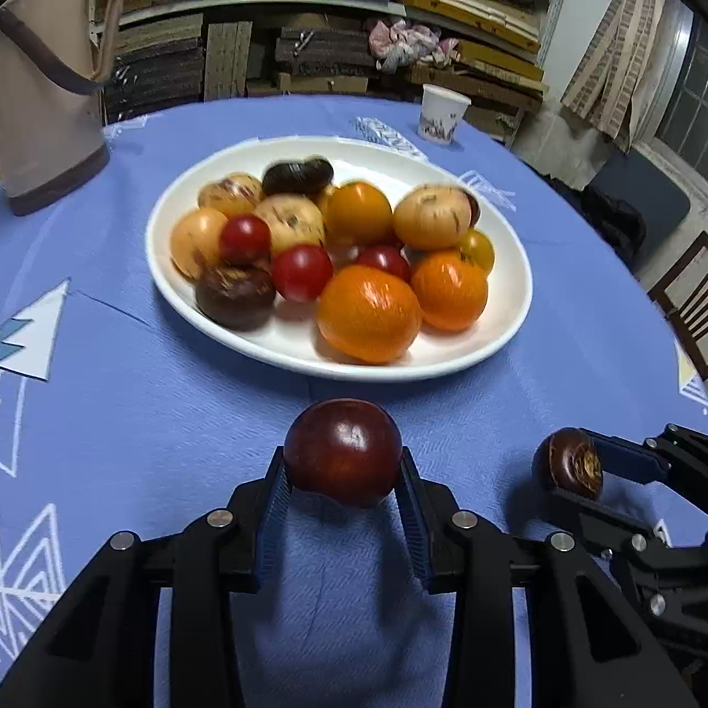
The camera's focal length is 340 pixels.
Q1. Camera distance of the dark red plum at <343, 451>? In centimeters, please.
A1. 9.8 centimeters.

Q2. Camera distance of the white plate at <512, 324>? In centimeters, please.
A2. 16.4 centimeters.

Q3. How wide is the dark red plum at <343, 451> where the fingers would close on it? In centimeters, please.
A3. 3.9 centimeters.

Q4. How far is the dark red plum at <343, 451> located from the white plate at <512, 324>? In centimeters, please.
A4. 12.2 centimeters.

